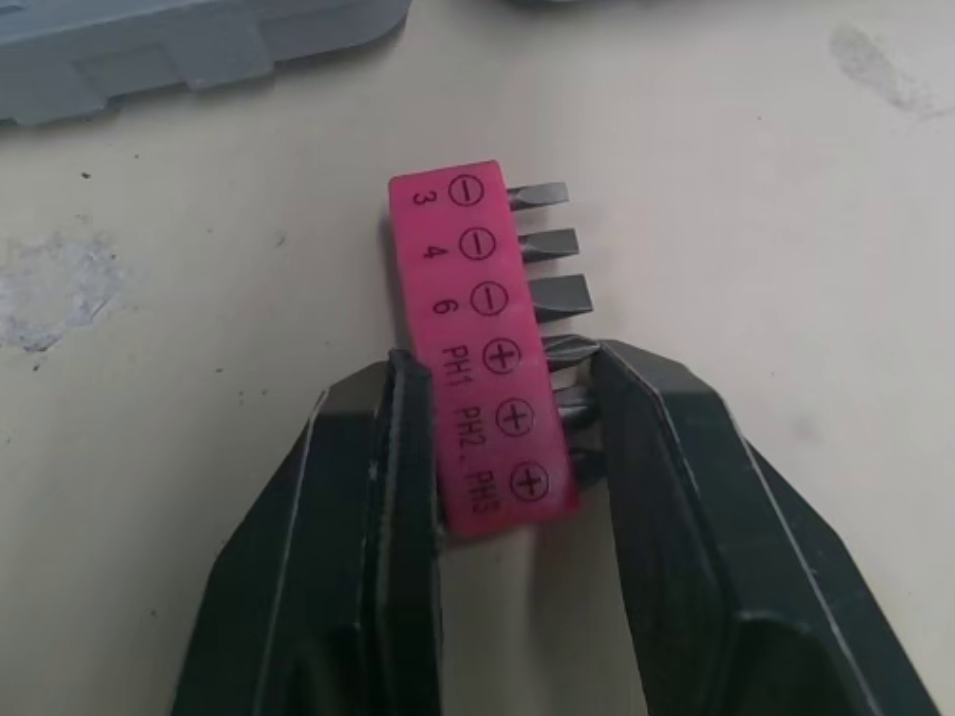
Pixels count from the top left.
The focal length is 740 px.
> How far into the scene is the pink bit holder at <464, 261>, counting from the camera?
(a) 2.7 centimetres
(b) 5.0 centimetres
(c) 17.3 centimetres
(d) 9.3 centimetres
d
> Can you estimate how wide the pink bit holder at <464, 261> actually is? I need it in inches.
0.6 inches
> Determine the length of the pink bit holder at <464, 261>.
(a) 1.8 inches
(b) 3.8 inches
a
